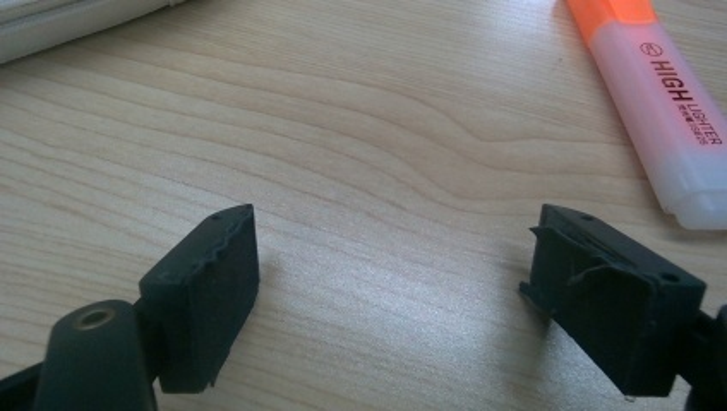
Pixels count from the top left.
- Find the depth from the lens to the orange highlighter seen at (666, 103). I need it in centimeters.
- Roughly 11.8 cm
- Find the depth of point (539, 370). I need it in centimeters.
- Roughly 9.3 cm
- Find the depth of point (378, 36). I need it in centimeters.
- Roughly 15.4 cm
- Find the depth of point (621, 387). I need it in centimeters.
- Roughly 6.4 cm
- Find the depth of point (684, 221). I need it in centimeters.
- Roughly 10.8 cm
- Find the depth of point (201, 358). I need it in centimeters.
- Roughly 6.4 cm
